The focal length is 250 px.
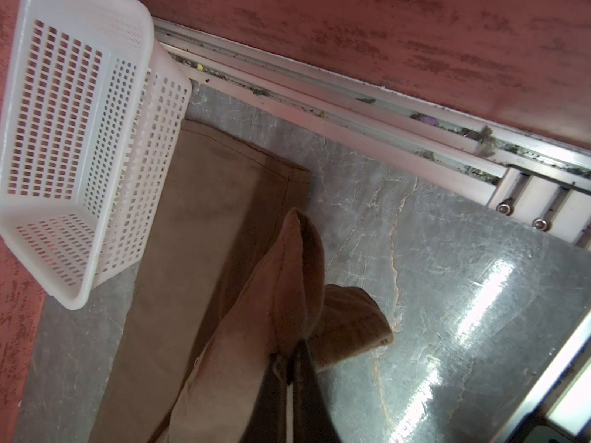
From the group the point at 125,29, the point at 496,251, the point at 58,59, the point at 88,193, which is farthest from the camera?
the point at 88,193

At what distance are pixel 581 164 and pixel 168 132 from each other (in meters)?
0.443

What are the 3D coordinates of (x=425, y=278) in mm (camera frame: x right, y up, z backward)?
(128, -52, -254)

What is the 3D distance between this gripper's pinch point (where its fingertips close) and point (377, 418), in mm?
253

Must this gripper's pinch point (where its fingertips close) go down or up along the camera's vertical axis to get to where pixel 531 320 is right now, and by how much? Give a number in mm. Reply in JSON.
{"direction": "down", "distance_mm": 31}

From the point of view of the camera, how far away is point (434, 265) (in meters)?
0.251

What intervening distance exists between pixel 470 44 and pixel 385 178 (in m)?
0.117

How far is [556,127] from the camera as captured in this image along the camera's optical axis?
0.226 m

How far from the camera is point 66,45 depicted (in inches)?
13.99

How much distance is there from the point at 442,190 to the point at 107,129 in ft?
1.664

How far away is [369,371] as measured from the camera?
278 mm

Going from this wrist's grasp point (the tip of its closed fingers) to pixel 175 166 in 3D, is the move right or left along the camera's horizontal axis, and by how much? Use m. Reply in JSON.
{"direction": "left", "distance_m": 0.174}

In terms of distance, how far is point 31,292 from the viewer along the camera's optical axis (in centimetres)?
52.0

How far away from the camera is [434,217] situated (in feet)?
0.813

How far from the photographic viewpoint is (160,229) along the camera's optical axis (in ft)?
1.256

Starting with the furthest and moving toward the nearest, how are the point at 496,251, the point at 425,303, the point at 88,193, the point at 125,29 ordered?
the point at 88,193 → the point at 125,29 → the point at 425,303 → the point at 496,251

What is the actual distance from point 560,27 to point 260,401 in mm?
216

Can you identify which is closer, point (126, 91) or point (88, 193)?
point (126, 91)

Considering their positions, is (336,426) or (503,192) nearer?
(503,192)

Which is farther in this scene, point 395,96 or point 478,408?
point 395,96

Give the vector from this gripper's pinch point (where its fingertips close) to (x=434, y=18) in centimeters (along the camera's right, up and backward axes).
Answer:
(9.6, 17.4, -7.0)

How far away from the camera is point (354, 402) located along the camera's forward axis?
0.286m

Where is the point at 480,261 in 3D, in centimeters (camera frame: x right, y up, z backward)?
(16.9, -3.4, -23.7)

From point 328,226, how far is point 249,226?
10.3cm

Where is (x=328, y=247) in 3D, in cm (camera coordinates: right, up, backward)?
(3.7, -2.7, -28.8)

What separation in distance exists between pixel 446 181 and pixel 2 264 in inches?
29.23

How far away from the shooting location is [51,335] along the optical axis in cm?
51.8
